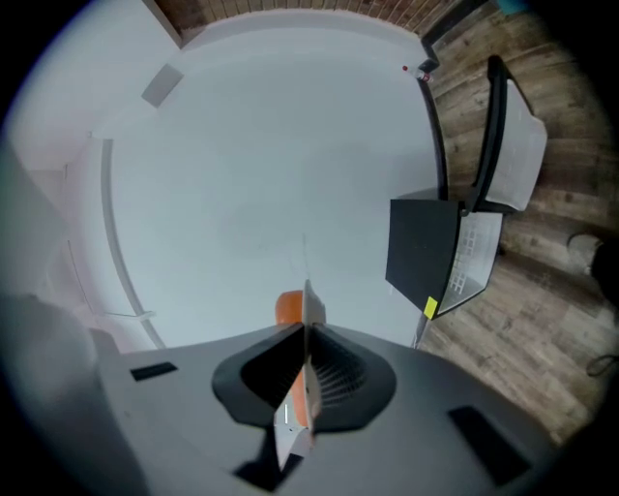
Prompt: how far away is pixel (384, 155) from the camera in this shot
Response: 0.566 m

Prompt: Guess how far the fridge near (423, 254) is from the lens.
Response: 0.452 m

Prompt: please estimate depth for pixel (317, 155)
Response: 0.546 m

